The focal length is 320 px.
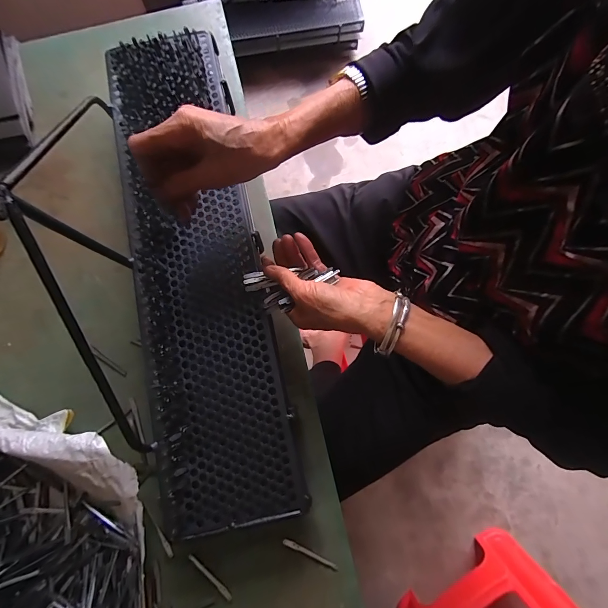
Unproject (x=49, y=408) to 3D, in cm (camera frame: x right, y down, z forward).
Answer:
(-32.4, 13.3, 40.1)

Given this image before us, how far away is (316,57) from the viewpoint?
1143mm

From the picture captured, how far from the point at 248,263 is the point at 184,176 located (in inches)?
4.53

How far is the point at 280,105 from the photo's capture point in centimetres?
120.6

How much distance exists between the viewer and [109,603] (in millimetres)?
343

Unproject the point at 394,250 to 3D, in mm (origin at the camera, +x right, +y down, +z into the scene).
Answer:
(123, -72, 429)

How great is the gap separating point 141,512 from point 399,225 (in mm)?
468

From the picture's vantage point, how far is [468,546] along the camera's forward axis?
0.873 m

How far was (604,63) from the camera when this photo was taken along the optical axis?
0.521 feet

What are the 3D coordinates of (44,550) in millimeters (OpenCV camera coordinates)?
(-307, 291, 374)

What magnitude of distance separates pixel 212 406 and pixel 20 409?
0.269 metres

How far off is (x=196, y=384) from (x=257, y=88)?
121.5 centimetres

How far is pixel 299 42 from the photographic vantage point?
3.593 feet

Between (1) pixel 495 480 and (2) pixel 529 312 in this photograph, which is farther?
(1) pixel 495 480

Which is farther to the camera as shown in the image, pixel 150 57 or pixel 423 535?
pixel 423 535

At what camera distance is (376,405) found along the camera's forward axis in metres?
0.512

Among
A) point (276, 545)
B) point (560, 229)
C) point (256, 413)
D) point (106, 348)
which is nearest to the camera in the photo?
point (560, 229)

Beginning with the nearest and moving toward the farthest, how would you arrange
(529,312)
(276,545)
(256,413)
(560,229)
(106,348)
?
(560,229) < (529,312) < (256,413) < (276,545) < (106,348)

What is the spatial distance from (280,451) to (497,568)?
835mm

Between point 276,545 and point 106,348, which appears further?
point 106,348

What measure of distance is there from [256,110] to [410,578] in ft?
5.157

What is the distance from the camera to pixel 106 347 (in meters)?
0.419

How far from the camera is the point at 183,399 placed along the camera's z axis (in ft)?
1.117
